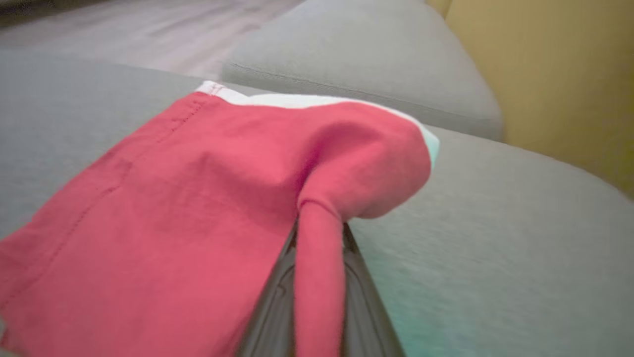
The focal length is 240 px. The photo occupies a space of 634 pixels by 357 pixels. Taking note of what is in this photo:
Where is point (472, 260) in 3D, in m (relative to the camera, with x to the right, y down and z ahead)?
(0.100, 0.040, 0.156)

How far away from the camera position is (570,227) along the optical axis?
0.19m

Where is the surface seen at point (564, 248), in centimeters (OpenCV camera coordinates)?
(18.7, 3.7, 17.6)

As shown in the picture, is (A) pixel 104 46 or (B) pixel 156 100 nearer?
(B) pixel 156 100

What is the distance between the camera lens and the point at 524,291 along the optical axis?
0.15 m

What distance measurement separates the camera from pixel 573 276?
0.16m

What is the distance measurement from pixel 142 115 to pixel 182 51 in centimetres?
144.2

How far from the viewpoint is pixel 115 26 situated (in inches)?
60.81

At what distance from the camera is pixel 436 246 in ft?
0.52

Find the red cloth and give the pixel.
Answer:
[198,198]

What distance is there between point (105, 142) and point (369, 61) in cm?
43.1

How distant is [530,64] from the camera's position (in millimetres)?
443

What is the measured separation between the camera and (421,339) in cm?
12.1

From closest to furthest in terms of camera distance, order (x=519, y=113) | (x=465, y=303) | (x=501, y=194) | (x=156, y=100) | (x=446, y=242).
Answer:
(x=465, y=303), (x=446, y=242), (x=501, y=194), (x=156, y=100), (x=519, y=113)

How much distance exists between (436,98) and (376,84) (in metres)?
0.10

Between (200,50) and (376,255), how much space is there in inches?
64.24

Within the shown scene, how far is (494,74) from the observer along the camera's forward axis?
558 millimetres

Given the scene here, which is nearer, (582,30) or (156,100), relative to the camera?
(156,100)
